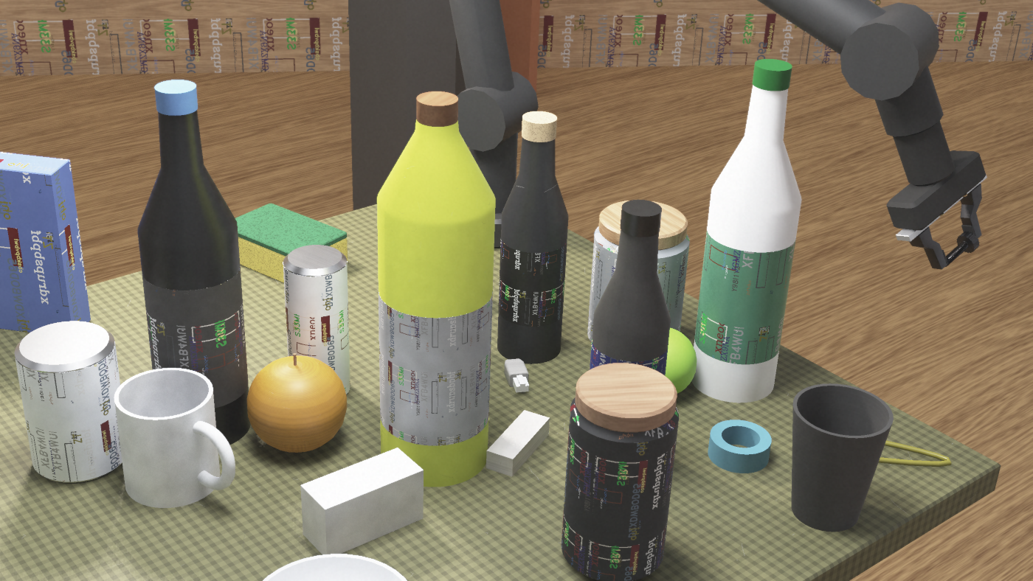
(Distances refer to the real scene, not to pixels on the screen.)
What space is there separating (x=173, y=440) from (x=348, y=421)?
0.593 feet

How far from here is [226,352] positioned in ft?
3.528

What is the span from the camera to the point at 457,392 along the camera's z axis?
103.7 centimetres

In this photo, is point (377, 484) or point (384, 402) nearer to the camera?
point (377, 484)

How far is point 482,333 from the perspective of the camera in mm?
1031

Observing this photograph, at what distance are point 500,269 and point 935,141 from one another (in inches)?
15.69

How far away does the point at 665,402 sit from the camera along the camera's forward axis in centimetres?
92.4

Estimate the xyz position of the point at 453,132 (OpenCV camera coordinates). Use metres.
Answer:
(-0.045, -0.114, 0.968)

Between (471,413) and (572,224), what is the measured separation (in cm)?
242.0

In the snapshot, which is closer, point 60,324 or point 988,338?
point 60,324

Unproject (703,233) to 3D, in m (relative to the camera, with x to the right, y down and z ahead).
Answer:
(0.477, -0.146, 3.436)

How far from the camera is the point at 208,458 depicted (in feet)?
3.421

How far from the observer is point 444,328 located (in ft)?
3.301

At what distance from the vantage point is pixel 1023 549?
2353 millimetres

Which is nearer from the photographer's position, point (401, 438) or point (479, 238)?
point (479, 238)

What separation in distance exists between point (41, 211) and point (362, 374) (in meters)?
0.319

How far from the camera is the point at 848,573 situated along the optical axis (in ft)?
3.378
